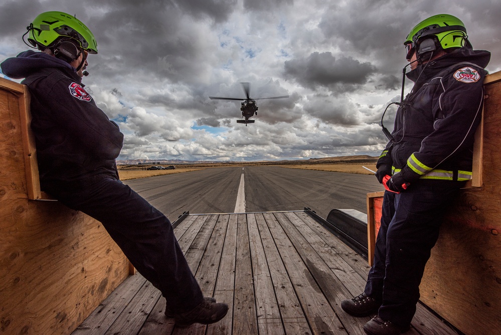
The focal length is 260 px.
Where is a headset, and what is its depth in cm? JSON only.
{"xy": [69, 53], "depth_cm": 121.2}
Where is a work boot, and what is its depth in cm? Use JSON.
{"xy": [202, 314], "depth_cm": 128.0}
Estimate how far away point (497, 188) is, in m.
1.029
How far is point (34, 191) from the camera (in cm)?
104.7
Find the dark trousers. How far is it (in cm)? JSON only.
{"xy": [137, 235], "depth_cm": 117.8}
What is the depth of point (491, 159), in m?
1.045
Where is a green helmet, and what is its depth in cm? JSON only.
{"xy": [60, 30], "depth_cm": 120.8}
